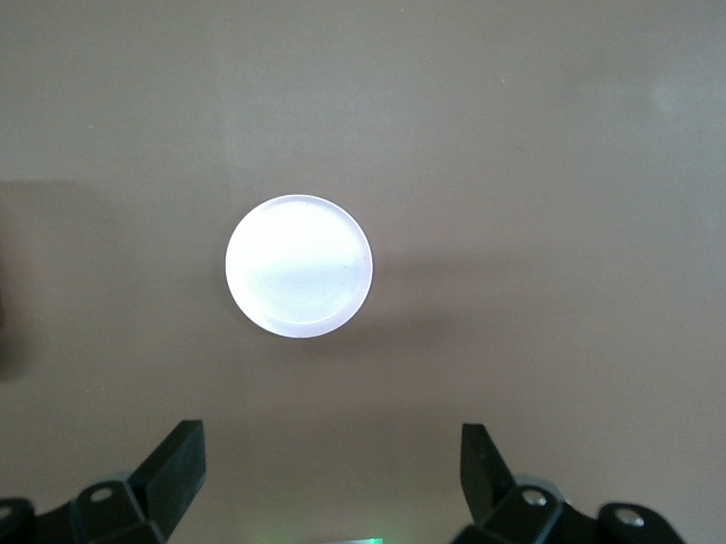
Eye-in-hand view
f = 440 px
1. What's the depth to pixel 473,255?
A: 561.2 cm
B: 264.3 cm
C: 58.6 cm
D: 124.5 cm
C: 58.6 cm
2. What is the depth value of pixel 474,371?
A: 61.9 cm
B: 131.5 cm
A: 61.9 cm
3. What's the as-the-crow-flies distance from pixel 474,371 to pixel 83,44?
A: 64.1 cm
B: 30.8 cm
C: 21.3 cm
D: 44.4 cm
A: 64.1 cm
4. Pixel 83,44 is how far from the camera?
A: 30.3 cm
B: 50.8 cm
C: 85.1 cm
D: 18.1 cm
B: 50.8 cm
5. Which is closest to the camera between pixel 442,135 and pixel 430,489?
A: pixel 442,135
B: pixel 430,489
A: pixel 442,135
